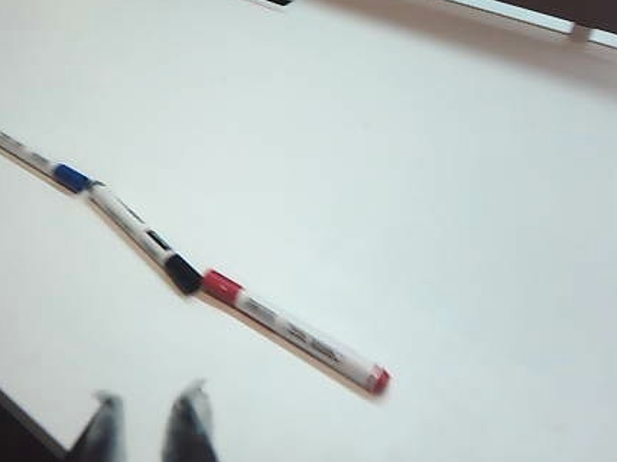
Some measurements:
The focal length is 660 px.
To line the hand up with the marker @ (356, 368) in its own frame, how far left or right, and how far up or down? 0.095 meters to the right, 0.255 meters down
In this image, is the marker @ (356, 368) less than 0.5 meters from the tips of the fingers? yes
